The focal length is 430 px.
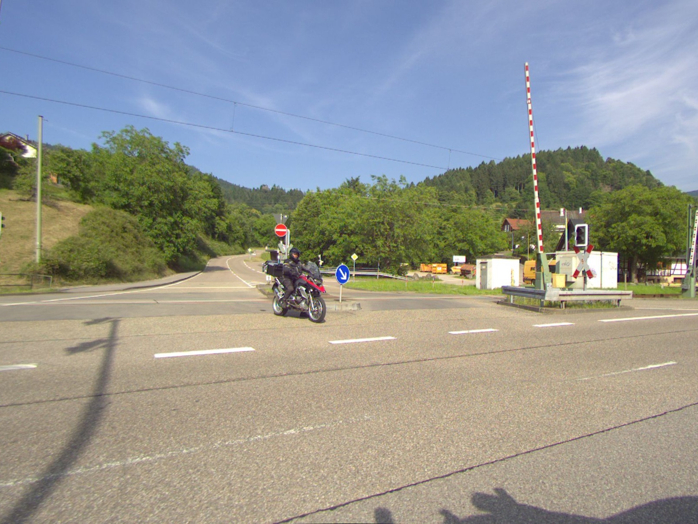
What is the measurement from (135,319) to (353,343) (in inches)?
213

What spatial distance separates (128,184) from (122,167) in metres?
1.71

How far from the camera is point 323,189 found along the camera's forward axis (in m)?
79.5

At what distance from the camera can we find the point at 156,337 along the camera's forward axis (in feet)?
25.7

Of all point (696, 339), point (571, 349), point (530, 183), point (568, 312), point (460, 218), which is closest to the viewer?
point (571, 349)

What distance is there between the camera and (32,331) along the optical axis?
807 cm

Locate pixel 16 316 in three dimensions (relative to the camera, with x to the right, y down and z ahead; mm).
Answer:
(-7529, 1195, 9768)

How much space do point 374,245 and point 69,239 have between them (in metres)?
33.4

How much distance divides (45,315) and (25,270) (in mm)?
14971

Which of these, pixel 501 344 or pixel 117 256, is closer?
pixel 501 344

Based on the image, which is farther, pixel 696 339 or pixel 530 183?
pixel 530 183

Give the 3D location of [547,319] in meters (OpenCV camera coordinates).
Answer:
(5.44, 1.51, 11.74)

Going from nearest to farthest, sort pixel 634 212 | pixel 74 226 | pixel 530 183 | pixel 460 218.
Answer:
1. pixel 530 183
2. pixel 74 226
3. pixel 634 212
4. pixel 460 218

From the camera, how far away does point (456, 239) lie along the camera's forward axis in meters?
75.6

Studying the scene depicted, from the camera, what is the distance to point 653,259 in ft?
187

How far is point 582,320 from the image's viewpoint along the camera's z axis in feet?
38.1

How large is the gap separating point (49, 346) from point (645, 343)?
1084 centimetres

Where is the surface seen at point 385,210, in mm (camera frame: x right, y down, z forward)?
(4300, -5685, 49819)

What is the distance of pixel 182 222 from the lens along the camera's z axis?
47588 millimetres

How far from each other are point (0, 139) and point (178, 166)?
66.4 feet

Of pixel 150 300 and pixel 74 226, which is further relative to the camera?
pixel 74 226

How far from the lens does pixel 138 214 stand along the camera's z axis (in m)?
43.3

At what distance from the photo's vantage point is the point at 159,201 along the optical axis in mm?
52521
